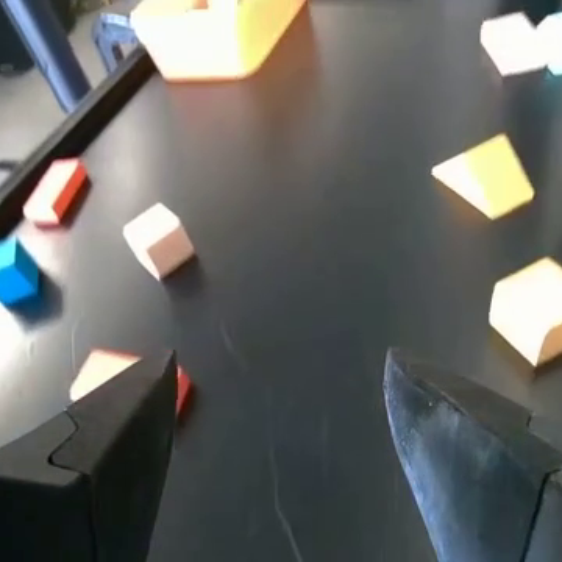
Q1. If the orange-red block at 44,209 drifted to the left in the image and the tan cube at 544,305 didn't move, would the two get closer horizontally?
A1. No

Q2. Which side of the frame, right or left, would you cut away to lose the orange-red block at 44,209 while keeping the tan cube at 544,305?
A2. Left

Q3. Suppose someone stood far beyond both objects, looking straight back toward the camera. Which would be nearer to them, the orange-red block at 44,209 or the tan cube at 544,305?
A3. The orange-red block

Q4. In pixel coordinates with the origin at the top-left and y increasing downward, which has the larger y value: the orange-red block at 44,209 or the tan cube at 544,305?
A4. The tan cube

